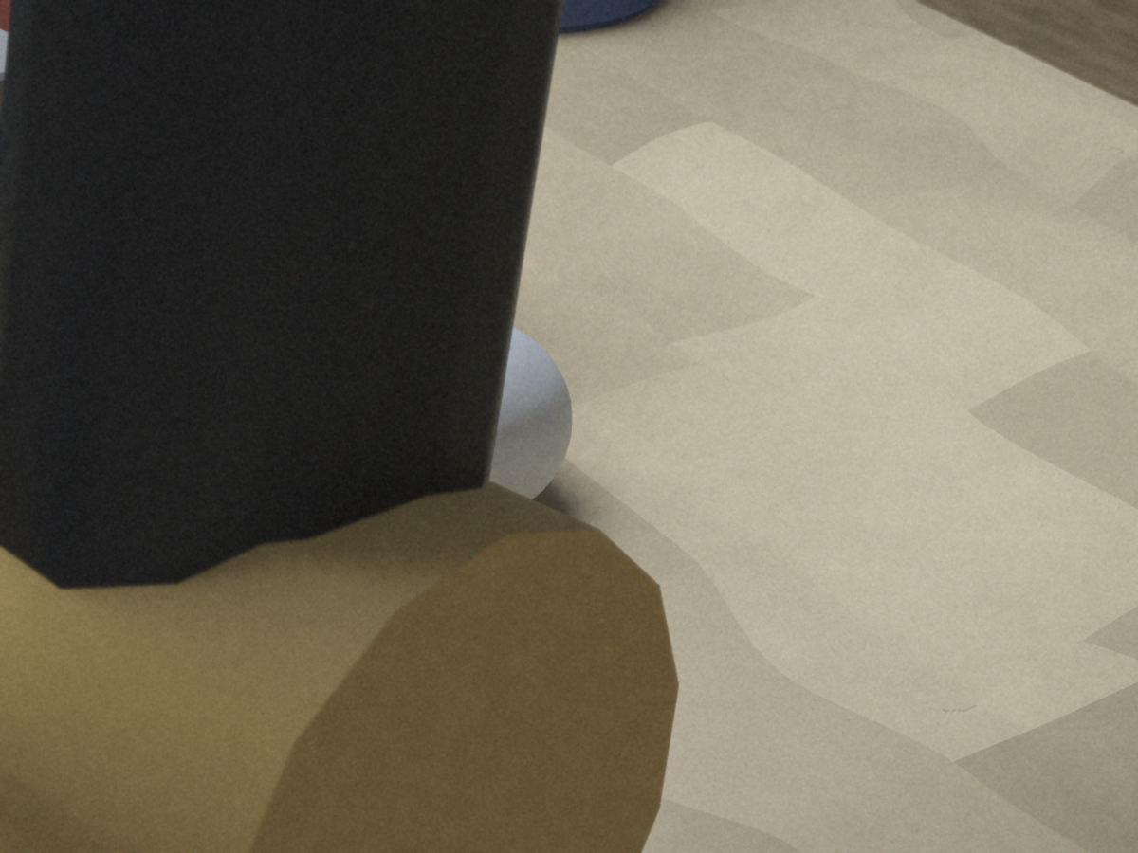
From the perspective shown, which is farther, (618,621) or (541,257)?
(541,257)

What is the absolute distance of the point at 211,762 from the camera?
0.30m

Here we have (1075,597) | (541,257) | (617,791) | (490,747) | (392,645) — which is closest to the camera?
(392,645)

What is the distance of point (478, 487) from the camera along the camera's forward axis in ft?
1.09

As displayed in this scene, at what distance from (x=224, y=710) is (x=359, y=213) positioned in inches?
2.30

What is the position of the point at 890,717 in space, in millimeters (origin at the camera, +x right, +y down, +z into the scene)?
(67, 61, 549)

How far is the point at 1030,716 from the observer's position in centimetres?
54.9

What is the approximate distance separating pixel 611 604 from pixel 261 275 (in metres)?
0.07

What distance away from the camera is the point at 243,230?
0.30 metres

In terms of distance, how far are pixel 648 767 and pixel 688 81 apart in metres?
0.50

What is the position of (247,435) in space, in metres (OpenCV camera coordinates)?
(-0.037, 0.001, 0.306)

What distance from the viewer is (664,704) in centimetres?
35.5

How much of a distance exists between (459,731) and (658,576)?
0.28 m

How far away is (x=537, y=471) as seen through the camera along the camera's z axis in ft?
1.96

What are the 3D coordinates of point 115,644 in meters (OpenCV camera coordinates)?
(-0.053, 0.026, 0.309)

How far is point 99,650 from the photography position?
31.0cm

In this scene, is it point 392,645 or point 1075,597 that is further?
point 1075,597

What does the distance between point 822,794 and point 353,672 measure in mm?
246

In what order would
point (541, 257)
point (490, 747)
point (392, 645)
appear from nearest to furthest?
point (392, 645) < point (490, 747) < point (541, 257)

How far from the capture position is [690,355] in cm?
68.0

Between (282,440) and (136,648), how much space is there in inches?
1.17

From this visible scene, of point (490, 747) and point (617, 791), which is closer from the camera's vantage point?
point (490, 747)

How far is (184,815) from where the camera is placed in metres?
0.30
